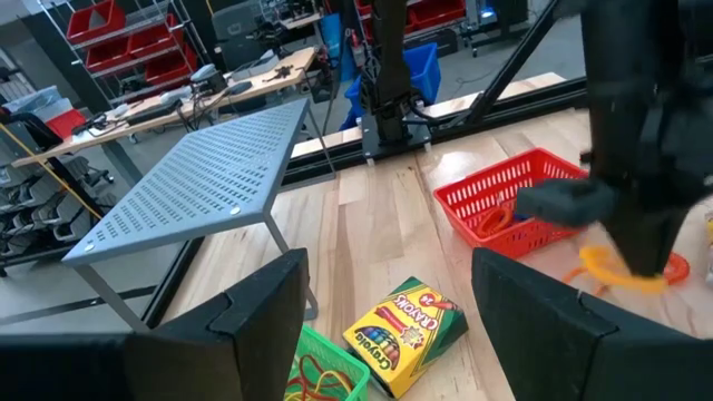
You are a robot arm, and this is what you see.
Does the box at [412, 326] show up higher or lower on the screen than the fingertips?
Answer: lower
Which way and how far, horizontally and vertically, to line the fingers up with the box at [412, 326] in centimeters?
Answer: right by 3.9 cm / down by 16.5 cm
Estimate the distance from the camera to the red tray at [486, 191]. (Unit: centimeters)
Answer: 46.0 cm
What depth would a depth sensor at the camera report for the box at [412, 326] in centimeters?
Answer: 33.3 cm
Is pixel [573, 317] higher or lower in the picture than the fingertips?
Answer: lower
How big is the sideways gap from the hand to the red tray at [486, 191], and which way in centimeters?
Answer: right by 15.1 cm
